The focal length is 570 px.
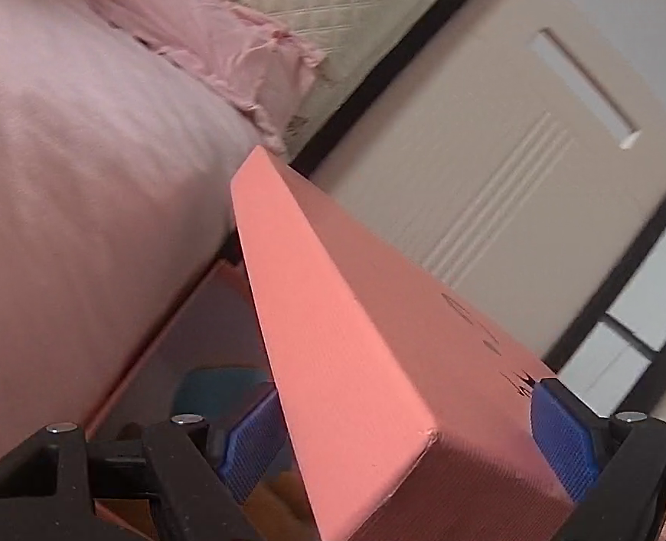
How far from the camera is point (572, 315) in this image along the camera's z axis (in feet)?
1.772

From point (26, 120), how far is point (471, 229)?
0.394m

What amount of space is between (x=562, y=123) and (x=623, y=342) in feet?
2.825

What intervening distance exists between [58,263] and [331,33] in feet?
3.643

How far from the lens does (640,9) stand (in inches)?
49.91

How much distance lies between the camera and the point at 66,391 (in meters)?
0.176

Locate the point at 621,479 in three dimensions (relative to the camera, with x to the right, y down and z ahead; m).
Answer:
(0.043, 0.032, 0.074)

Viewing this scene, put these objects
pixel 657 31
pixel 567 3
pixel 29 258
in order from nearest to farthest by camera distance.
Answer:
1. pixel 29 258
2. pixel 567 3
3. pixel 657 31

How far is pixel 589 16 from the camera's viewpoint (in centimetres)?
127.3

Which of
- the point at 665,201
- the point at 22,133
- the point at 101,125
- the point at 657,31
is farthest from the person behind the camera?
the point at 657,31

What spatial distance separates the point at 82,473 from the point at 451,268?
0.460 m

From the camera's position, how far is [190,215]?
1.231 feet

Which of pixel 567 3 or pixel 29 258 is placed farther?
pixel 567 3

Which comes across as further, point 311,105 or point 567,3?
point 311,105

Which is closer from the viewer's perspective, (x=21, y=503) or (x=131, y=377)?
(x=21, y=503)

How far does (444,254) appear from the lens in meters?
0.513

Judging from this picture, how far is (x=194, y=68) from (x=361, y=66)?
19.06 inches

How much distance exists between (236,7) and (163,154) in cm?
89.7

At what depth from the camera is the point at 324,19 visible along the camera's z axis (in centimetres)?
116.5

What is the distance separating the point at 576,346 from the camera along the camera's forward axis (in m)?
0.547

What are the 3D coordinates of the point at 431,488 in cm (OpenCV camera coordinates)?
(1.8, 4.2, 10.4)

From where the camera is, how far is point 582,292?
537mm

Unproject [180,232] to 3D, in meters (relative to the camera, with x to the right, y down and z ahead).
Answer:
(-0.095, -0.023, 0.345)
